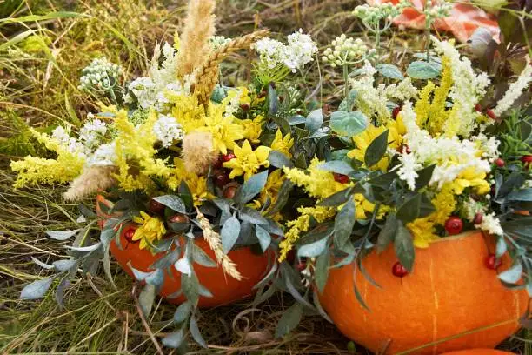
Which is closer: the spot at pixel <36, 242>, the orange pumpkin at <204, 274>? The orange pumpkin at <204, 274> is nearer.
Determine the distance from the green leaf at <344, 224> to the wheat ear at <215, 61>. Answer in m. Around 0.27 m.
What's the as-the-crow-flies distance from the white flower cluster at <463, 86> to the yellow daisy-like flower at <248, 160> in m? It's about 0.30 m.
